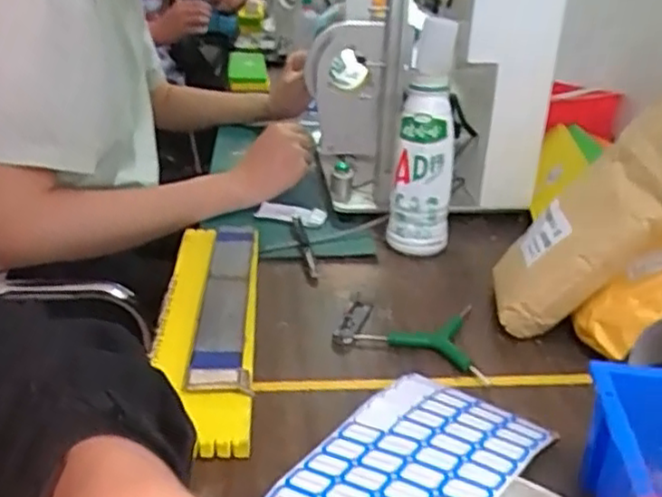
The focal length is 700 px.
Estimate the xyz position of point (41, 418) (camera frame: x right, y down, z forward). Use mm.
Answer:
(-122, 71, 287)

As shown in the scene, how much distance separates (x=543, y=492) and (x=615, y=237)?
242 mm

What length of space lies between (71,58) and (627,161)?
0.548 meters

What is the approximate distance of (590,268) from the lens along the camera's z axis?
60.1cm

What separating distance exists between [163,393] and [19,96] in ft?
1.723

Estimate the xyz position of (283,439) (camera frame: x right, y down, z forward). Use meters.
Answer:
(-0.038, 0.150, 0.545)

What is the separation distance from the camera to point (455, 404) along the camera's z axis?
51.9 cm

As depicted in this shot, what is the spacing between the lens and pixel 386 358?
1.991ft

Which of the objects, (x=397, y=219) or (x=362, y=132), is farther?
(x=362, y=132)

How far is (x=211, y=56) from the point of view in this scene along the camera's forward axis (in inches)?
92.18

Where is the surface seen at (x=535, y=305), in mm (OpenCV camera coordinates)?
(179, 50, 617)

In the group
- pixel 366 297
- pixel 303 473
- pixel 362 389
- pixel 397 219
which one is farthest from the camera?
pixel 397 219

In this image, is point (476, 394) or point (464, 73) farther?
point (464, 73)

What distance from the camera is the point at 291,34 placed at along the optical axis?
1873 millimetres

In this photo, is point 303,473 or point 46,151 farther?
point 46,151

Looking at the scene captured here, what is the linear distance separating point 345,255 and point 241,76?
3.587 ft

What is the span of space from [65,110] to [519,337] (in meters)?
0.509

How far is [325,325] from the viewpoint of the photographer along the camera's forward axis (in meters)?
0.635

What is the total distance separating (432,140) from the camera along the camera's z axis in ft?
2.421

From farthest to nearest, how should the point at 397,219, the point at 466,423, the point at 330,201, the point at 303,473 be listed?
the point at 330,201, the point at 397,219, the point at 466,423, the point at 303,473

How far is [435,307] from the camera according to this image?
76.0 centimetres

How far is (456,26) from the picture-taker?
73.1 cm

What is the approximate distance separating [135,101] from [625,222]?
2.215ft
